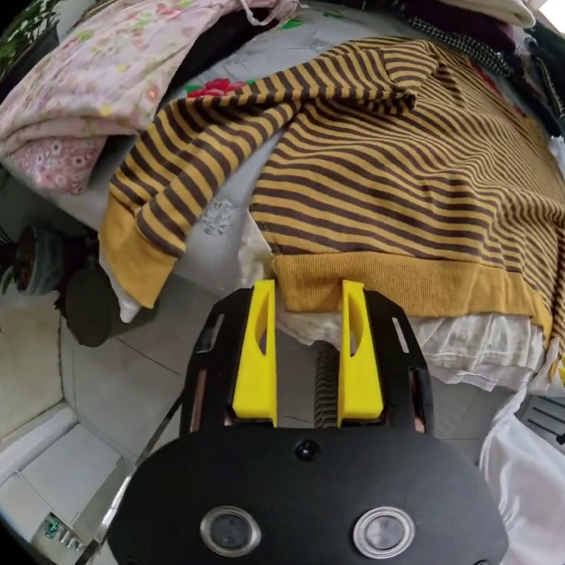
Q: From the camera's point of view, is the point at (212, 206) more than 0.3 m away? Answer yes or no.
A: No
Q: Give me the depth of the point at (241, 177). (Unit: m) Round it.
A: Looks like 0.18 m.
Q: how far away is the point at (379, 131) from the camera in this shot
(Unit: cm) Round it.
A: That's 16 cm.
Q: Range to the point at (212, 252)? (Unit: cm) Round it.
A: The depth is 18 cm.
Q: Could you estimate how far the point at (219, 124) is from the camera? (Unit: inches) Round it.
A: Approximately 6 in.
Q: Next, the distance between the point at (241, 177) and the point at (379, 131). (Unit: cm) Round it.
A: I'd say 14 cm.
